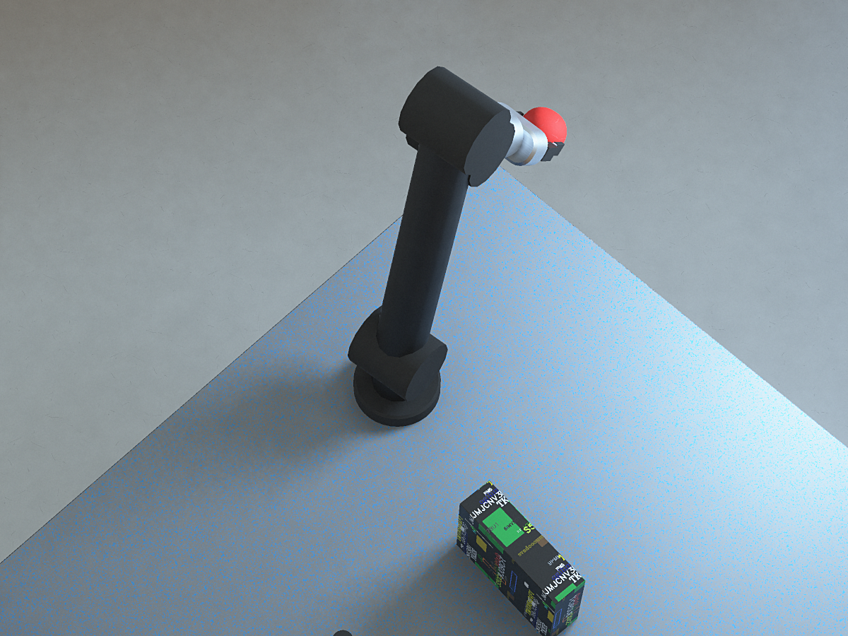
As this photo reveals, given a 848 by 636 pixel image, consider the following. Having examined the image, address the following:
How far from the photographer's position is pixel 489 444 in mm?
3598

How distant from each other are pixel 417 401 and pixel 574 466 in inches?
10.74

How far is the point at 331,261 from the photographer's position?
15.803 ft

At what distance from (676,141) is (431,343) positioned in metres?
1.652

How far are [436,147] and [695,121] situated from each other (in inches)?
79.05

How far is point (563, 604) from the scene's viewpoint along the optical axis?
3331 millimetres

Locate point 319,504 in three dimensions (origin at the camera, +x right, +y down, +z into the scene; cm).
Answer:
(-16.5, 29.6, 354.0)

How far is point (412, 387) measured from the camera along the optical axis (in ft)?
11.480

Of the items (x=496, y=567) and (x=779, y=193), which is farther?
(x=779, y=193)

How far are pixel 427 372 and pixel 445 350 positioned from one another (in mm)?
47

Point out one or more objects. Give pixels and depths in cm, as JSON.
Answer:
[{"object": "box", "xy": [519, 560], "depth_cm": 333.3}]

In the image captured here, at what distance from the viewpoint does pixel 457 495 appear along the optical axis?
3.554 m

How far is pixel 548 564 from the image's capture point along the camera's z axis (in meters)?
3.331

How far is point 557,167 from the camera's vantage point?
4.947 m

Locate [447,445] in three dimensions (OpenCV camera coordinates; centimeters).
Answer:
(3.8, 20.5, 359.6)

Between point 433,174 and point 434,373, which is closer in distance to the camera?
point 433,174

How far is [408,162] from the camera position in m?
4.946

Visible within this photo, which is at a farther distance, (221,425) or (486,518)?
(221,425)
